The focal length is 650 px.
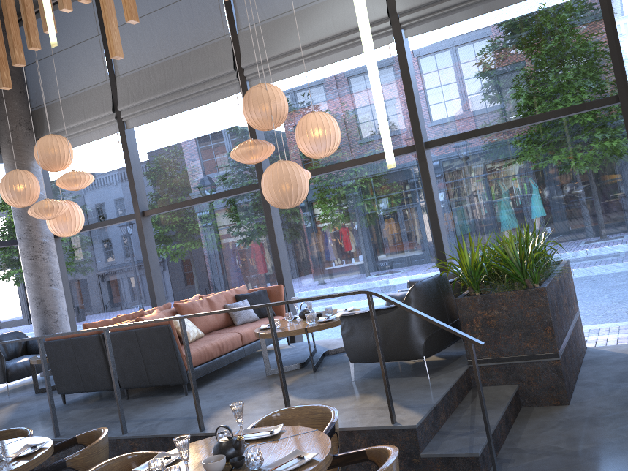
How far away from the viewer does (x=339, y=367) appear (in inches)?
239

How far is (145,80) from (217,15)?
54.9 inches

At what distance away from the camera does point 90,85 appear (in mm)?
9207

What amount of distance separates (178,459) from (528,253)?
318cm

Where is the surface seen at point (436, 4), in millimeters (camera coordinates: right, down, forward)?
(1308, -2478, 6890)

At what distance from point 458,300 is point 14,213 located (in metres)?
6.93

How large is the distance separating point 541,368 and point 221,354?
3169 mm

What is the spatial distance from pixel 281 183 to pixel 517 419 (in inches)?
116

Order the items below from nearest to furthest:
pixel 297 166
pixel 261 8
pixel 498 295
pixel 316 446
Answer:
pixel 316 446 < pixel 498 295 < pixel 297 166 < pixel 261 8

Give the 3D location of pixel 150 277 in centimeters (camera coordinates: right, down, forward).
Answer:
(-225, 58, 898)

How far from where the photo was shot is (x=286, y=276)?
8094mm

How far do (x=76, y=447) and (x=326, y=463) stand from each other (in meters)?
3.09

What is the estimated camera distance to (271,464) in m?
3.07

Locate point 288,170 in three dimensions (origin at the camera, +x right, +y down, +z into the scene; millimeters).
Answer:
(-246, -630, 6221)

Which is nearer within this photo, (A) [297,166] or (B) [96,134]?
(A) [297,166]

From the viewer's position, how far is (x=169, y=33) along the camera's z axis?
335 inches

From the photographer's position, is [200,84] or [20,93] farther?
[20,93]

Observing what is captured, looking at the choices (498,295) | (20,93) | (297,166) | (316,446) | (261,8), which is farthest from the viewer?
(20,93)

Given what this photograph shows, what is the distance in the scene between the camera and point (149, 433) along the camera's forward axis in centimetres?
500

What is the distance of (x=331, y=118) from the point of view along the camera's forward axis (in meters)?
6.51

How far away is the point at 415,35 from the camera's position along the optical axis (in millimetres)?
7054

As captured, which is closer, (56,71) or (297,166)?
(297,166)

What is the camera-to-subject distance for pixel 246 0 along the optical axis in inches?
313
